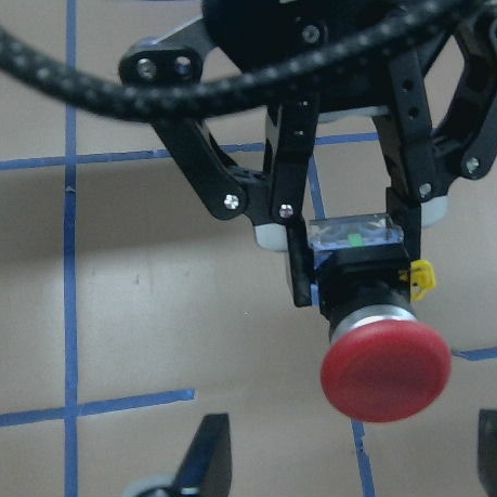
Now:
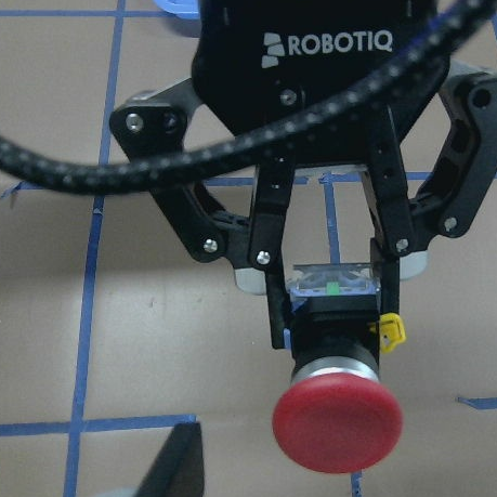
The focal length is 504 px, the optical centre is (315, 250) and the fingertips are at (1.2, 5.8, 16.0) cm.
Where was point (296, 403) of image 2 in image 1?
[345, 355]
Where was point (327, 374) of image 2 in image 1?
[374, 323]
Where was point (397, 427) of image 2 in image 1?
[446, 371]
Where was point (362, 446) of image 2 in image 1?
[412, 393]
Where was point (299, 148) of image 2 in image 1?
[324, 85]
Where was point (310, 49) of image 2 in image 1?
out of view
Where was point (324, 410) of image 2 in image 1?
[375, 360]
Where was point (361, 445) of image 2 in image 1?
[411, 392]
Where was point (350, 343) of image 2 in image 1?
[386, 292]
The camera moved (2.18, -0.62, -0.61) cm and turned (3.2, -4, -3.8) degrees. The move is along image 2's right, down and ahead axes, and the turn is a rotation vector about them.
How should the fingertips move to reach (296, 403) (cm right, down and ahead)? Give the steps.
In image 1: (345, 355)
Lens distortion: small
Corrected for the turn = (345, 355) rotated by (-3.2, 4, 3.8) degrees = (373, 388)
Shift in x = 373 - 296 = 77 px
Pixels from centre = 373 - 315 = 58 px
Depth = (focal length * move right - pixels from centre * move ahead) / shift = (504 * 2.18 - 58 * (-0.61)) / 77 = (1098.72 - (-35.38)) / 77 = 1134.1 / 77 = 14.7 cm
Right of the camera = (x - centre x) * depth / focal length = (296 - 315) * 14.7 / 504 = -0.6 cm
Down from the camera = (y - centre y) * depth / focal length = (403 - 250) * 14.7 / 504 = 4.5 cm
Offset = (right, down, depth) - fingertips = (-0.6, 4.5, 14.7) - (1.2, 5.8, 16.0) = (-1.8, -1.3, -1.3) cm
Between the fingers? maybe
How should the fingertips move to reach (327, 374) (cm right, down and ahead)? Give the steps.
In image 1: (374, 323)
Lens distortion: small
Corrected for the turn = (374, 323) rotated by (-3.2, 4, 3.8) degrees = (405, 358)
Shift in x = 405 - 327 = 78 px
Pixels from centre = 405 - 315 = 90 px
Depth = (focal length * move right - pixels from centre * move ahead) / shift = (504 * 2.18 - 90 * (-0.61)) / 78 = (1098.72 - (-54.9)) / 78 = 1153.62 / 78 = 14.8 cm
Right of the camera = (x - centre x) * depth / focal length = (327 - 315) * 14.8 / 504 = 0.4 cm
Down from the camera = (y - centre y) * depth / focal length = (374 - 250) * 14.8 / 504 = 3.6 cm
Offset = (right, down, depth) - fingertips = (0.4, 3.6, 14.8) - (1.2, 5.8, 16.0) = (-0.8, -2.2, -1.2) cm
Between the fingers? no
